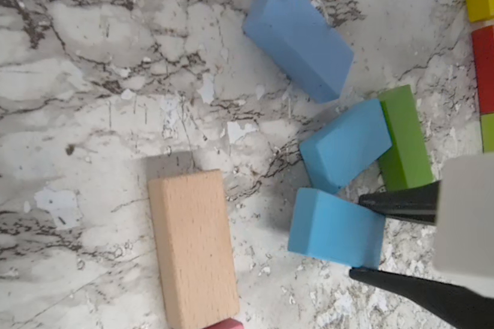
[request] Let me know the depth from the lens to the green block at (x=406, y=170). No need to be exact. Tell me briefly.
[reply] I'd estimate 24 cm.
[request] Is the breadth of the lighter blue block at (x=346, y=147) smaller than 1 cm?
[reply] no
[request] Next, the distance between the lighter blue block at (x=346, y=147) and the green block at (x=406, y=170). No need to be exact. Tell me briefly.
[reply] The distance is about 5 cm.
